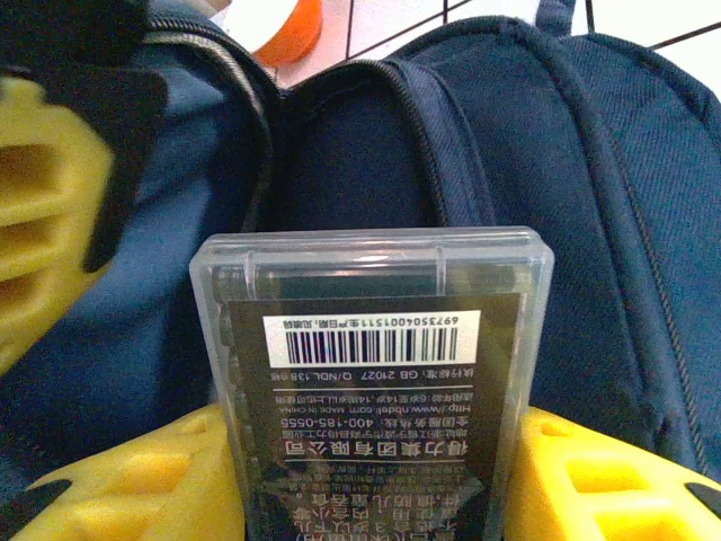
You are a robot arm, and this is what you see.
What depth does the camera see point (388, 407) at? Answer: 7.5 centimetres
Calculate the distance from point (152, 495) to point (304, 348). Answer: 2.9 centimetres
Along the viewing direction, how far away is point (677, 18)? Answer: 24.4 centimetres
I'd like to know the distance between point (677, 18) and point (448, 289). Answer: 28.0 centimetres
distance camera point (304, 348) Answer: 7.2 centimetres
Give the depth of point (115, 457) relative to the camera. Answer: 7.2 centimetres
